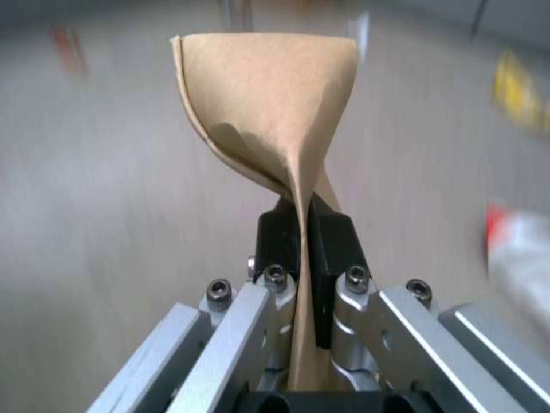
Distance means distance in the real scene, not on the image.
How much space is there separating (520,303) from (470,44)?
838mm

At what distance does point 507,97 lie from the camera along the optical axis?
0.69 metres

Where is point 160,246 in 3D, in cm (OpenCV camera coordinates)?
(-13.4, 3.5, 32.8)

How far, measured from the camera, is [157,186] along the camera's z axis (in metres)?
0.38

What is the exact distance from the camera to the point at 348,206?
0.41 m

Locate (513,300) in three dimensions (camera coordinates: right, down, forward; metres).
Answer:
(0.303, 0.089, 0.352)

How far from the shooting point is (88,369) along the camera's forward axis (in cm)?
24.7

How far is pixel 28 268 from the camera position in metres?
0.29

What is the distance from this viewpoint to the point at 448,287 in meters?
0.35

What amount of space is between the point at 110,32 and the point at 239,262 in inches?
26.36

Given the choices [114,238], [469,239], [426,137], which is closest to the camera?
[114,238]

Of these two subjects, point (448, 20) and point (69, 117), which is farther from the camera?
point (448, 20)

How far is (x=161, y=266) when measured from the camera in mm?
314

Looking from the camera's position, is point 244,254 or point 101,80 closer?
point 244,254

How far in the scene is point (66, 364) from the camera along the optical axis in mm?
246

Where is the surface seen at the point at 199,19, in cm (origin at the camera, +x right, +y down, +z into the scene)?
(-22.9, -42.7, 84.4)

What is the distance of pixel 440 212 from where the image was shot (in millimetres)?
426

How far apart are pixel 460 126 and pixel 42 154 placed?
0.75 meters

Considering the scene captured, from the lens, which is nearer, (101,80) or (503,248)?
(503,248)

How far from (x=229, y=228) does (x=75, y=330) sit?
174 mm

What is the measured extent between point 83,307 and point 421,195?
1.527 ft

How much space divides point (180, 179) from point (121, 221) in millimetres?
87

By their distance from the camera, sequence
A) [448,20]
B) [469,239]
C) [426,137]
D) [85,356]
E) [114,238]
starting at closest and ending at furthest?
[85,356] < [114,238] < [469,239] < [426,137] < [448,20]
